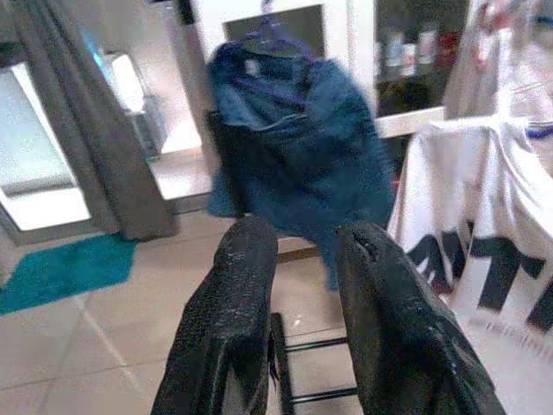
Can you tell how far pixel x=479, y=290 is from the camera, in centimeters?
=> Pixel x=479, y=290 sits about 42 centimeters away.
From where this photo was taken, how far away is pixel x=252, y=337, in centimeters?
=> Estimated at 6 centimeters.
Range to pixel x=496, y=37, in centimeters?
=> 58 centimeters from the camera.
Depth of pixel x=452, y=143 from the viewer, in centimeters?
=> It's 39 centimeters away.
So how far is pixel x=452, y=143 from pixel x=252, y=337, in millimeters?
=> They're about 396 millimeters apart.
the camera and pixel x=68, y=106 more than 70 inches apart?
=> no
